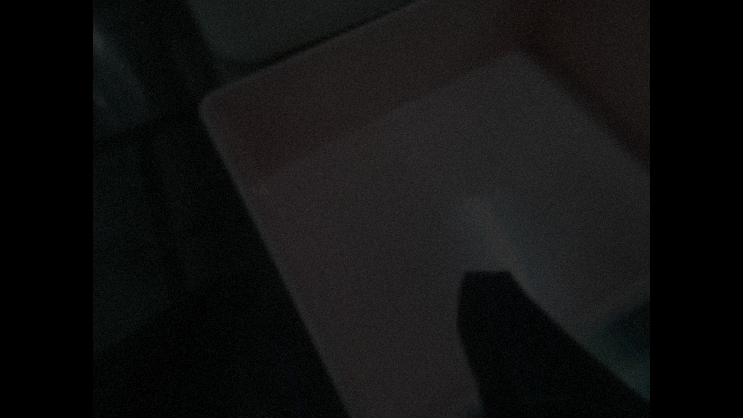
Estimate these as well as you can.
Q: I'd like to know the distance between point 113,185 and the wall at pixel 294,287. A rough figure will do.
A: 243 mm
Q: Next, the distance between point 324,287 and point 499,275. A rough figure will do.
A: 214 mm
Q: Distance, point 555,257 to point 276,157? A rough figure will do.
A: 220 mm
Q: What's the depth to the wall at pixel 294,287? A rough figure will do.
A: 218 mm
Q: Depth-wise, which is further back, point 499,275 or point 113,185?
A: point 113,185
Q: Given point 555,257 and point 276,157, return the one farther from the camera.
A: point 276,157
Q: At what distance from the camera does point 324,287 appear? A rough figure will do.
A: 303 mm
